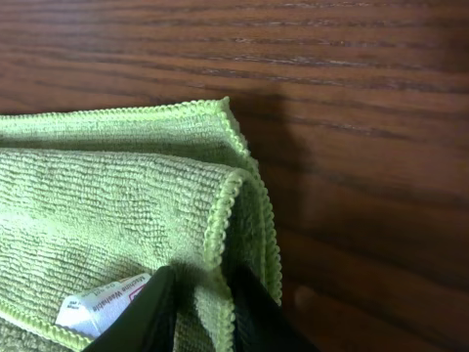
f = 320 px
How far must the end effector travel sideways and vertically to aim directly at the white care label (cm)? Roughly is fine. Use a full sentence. In its own frame, the gripper should go toward the white care label by 3cm left and 0cm down.
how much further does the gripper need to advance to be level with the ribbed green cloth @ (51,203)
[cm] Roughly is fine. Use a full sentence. The ribbed green cloth lies ahead of the gripper tips, along the gripper axis, by 3cm.
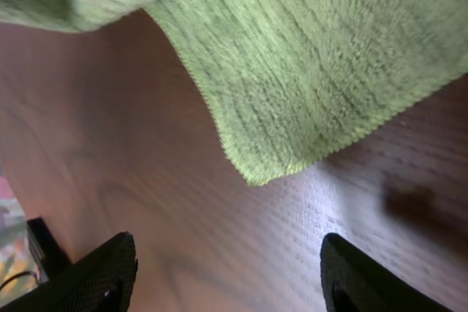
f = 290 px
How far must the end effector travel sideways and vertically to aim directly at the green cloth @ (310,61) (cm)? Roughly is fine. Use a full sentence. In its own frame, the gripper should go toward the green cloth @ (310,61) by 3cm right and 6cm up.
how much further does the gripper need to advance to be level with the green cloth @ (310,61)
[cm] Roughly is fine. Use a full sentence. The green cloth @ (310,61) lies ahead of the gripper tips, along the gripper axis, by 4cm.
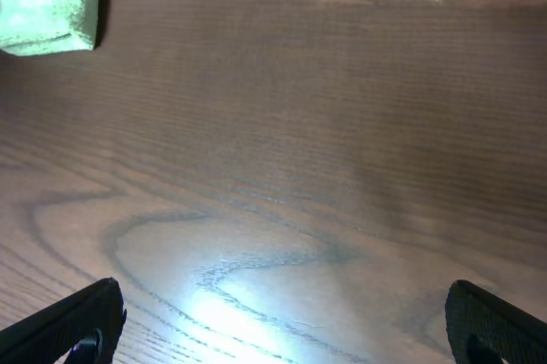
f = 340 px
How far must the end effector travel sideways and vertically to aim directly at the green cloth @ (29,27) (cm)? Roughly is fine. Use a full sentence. In its own frame, the gripper should go toward the green cloth by 22cm left and 8cm up.
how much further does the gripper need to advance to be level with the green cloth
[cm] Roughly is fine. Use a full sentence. The green cloth lies ahead of the gripper tips, along the gripper axis, by 24cm.
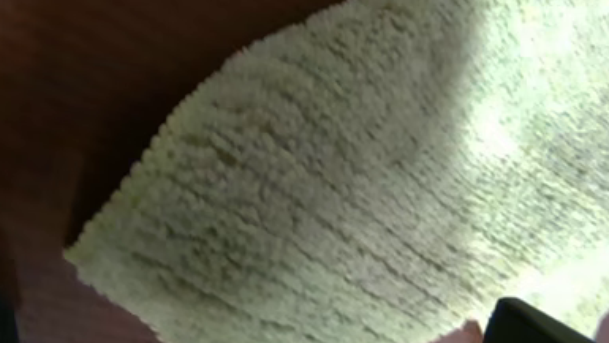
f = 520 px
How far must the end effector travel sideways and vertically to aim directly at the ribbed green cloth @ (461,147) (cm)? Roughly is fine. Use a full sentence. In its own frame, the gripper should go toward the ribbed green cloth by 6cm right and 1cm up.
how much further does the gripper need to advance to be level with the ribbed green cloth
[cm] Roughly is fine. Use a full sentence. The ribbed green cloth lies ahead of the gripper tips, along the gripper axis, by 6cm.
